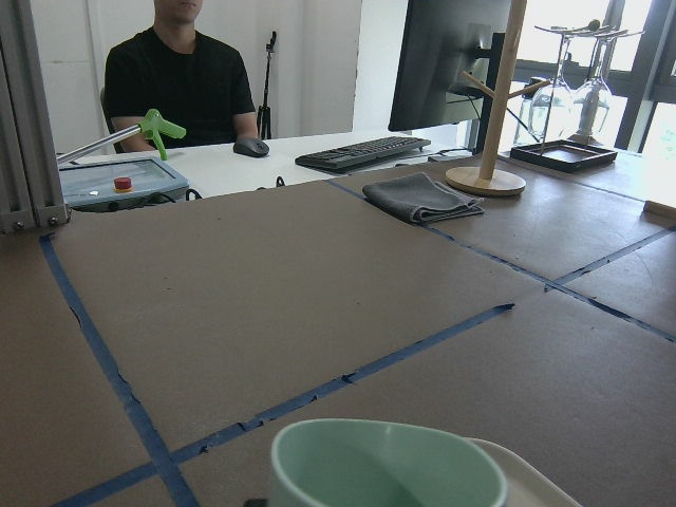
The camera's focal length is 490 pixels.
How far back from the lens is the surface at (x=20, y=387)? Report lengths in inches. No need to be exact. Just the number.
12
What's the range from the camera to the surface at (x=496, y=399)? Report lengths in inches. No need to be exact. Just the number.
13
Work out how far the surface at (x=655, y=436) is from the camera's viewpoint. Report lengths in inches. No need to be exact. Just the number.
12
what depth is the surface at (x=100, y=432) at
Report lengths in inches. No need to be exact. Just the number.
11
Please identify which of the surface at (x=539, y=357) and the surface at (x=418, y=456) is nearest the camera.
surface at (x=418, y=456)
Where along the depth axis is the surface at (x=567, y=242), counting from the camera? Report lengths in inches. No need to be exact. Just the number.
24
